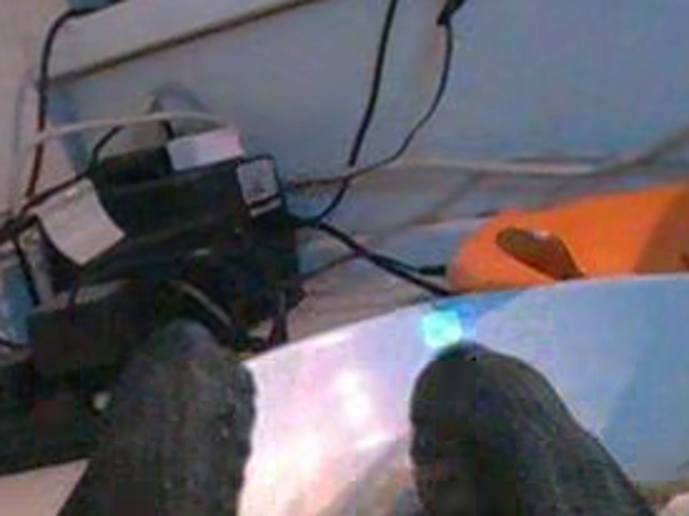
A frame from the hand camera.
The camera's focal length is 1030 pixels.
Query: Ranking the surface at x=26, y=289 and the surface at x=557, y=464 by distance from the camera, which comes out farther?
Result: The surface at x=26, y=289
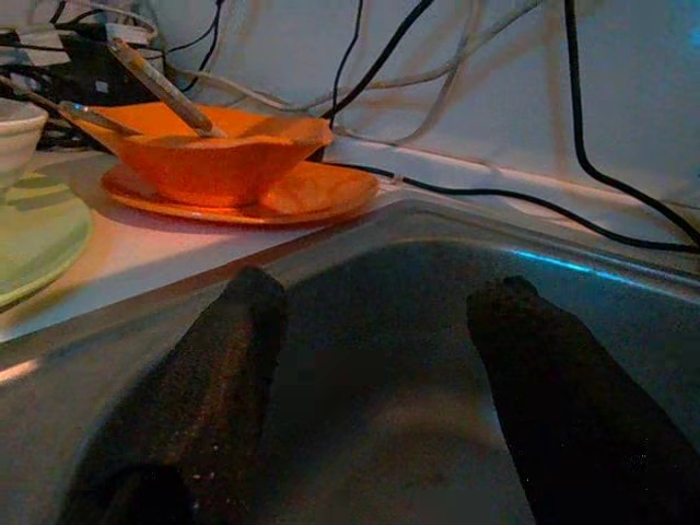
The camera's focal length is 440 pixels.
Query: Ranking the orange plate at pixel x=305, y=191 and the orange bowl at pixel x=208, y=149 by distance from the camera, which comes out farther?
Result: The orange plate
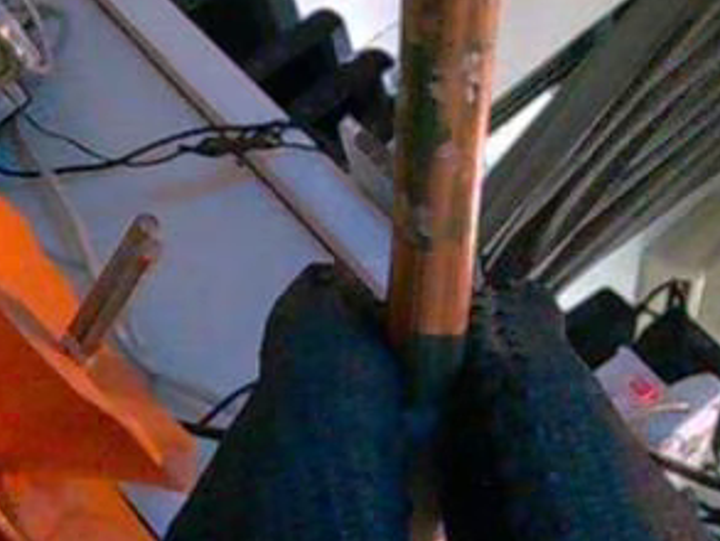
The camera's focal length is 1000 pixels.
Query: Ranking the surface at x=443, y=65 and the surface at x=175, y=163 by distance from the camera, which comes out farther?
Result: The surface at x=175, y=163
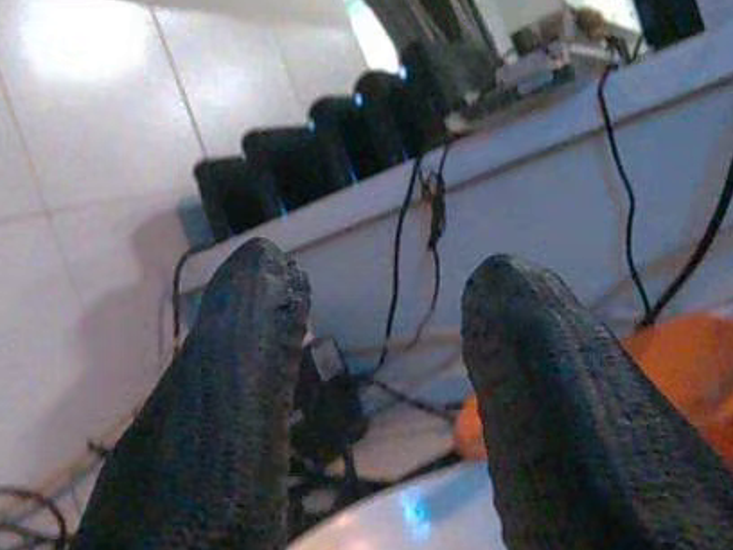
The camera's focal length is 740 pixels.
Query: Ranking the surface at x=581, y=151 and the surface at x=369, y=344 by distance from the camera, which comes out farther?
Result: The surface at x=369, y=344
